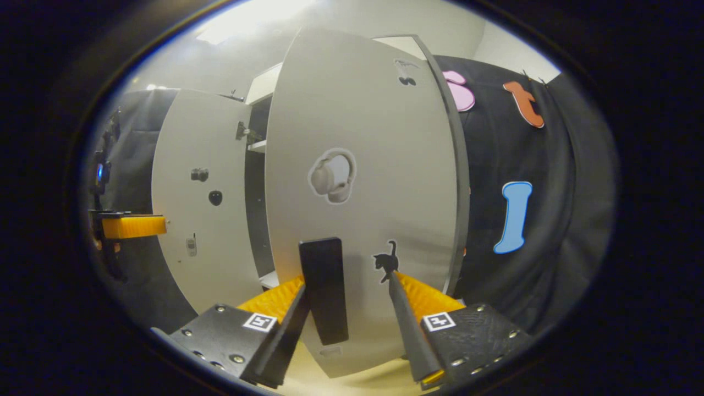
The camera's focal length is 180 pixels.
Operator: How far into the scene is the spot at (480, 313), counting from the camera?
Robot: 2.4 in.
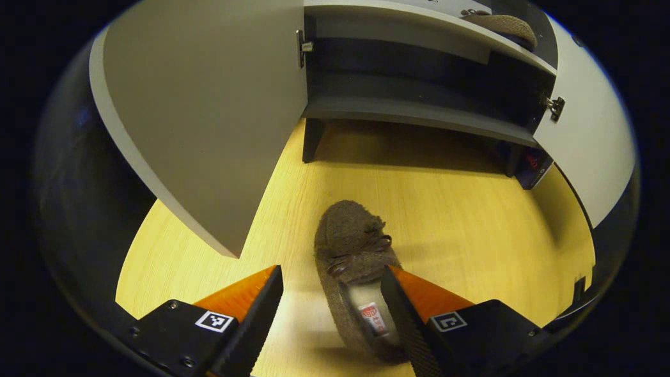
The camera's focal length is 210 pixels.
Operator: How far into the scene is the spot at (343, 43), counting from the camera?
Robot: 15.1 in.
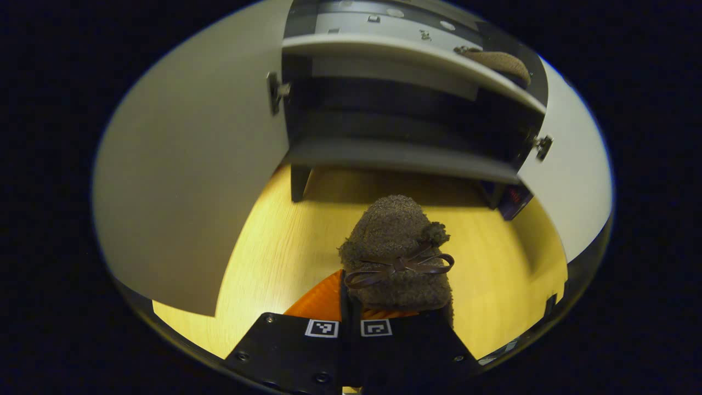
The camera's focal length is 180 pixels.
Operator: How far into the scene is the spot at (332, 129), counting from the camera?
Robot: 12.1 in.
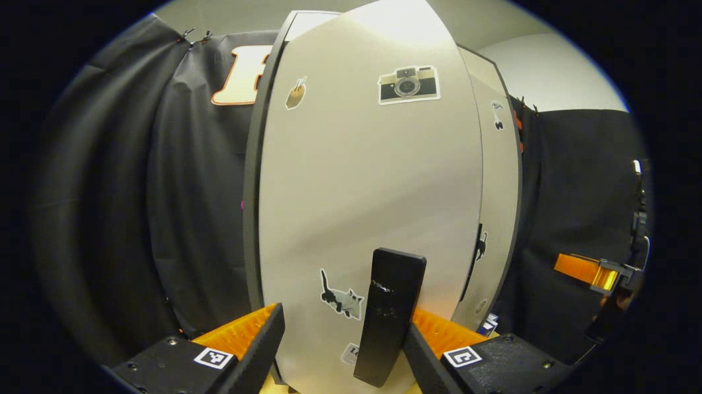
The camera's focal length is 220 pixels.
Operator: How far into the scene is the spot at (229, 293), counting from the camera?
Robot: 21.2 in.
